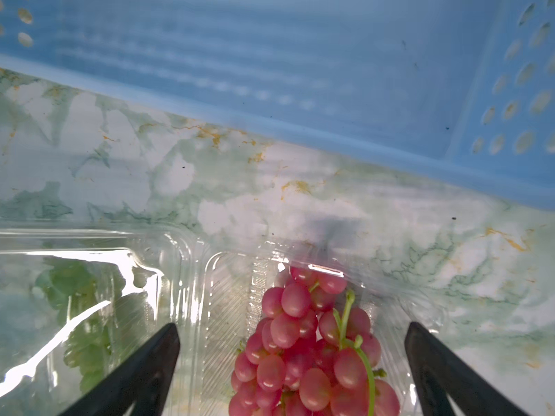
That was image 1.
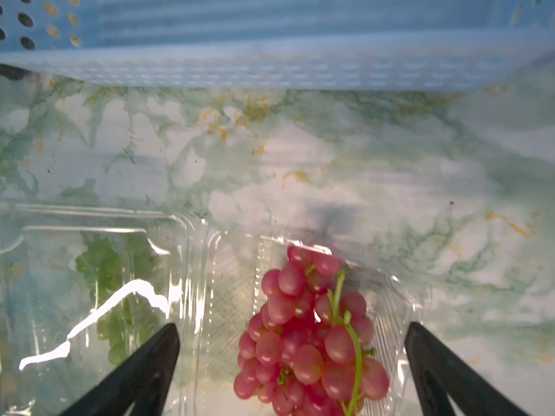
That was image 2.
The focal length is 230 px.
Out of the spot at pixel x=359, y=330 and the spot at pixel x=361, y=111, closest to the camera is the spot at pixel x=359, y=330.
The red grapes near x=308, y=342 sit 15.0 cm from the camera.
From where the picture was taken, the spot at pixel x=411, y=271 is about 16.2 cm away.
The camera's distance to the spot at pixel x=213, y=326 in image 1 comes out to 20.7 cm.
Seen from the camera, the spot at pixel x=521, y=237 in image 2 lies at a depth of 13.9 cm.
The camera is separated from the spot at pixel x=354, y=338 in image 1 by 13.6 cm.
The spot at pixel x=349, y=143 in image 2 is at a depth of 16.4 cm.
